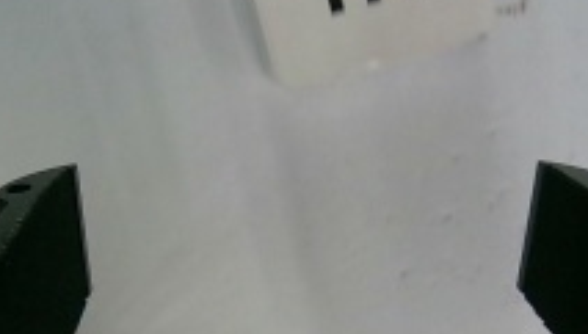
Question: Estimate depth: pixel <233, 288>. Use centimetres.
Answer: Looks like 27.4 cm.

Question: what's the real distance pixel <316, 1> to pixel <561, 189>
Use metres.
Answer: Close to 0.146 m.

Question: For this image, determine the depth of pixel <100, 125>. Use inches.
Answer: Roughly 9.9 in.

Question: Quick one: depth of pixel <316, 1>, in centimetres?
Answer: That's 22.5 cm.

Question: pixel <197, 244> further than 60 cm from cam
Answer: No

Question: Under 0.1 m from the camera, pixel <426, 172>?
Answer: No

